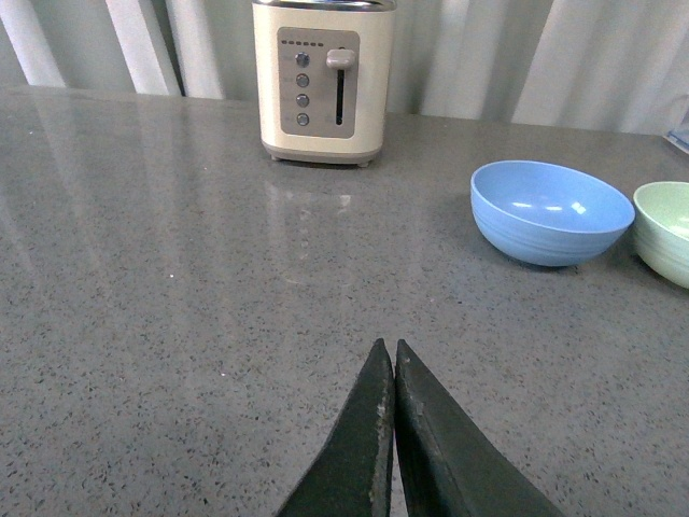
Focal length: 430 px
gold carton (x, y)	not found
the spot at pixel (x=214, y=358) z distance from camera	27.7 cm
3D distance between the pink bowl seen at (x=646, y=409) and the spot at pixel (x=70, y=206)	no pink bowl in view
